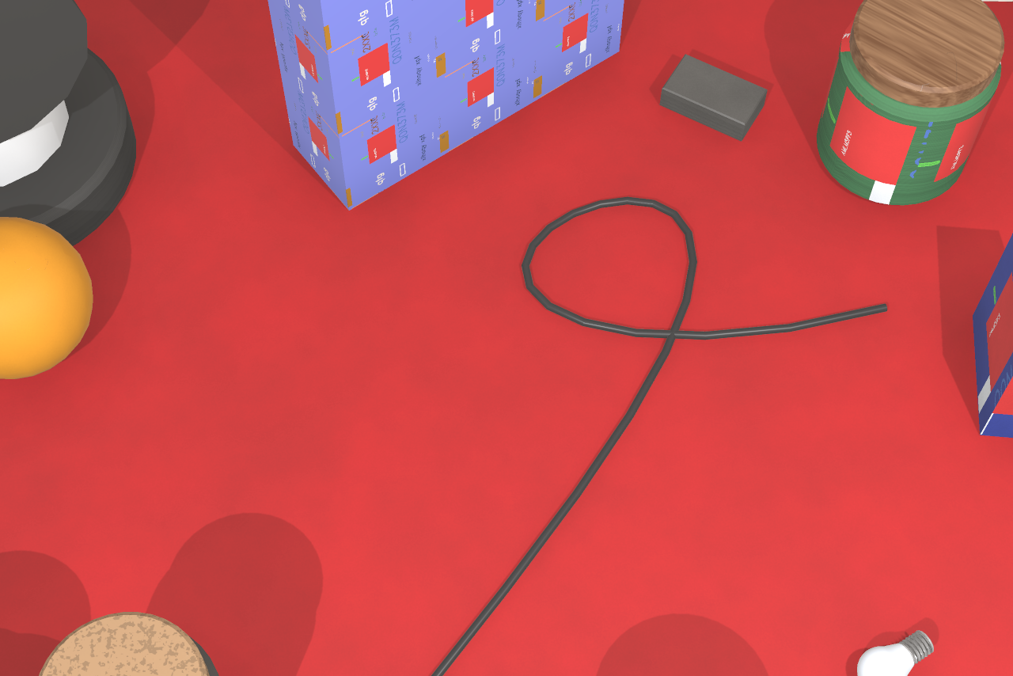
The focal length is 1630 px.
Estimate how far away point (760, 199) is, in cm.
86.6
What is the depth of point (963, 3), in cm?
80.8
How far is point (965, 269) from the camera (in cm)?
84.4
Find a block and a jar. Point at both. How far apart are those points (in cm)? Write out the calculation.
Block: pixel (713, 97), depth ≈ 88.0 cm
Jar: pixel (909, 96), depth ≈ 78.8 cm
Difference across the image ≈ 8.4 cm
Depth difference = 88.0 - 78.8 = 9.2 cm
Total distance = √(difference across the image² + depth difference²) = √(8.4² + 9.2²) = 12.5 cm
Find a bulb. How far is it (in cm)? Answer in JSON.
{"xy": [895, 656], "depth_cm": 71.7}
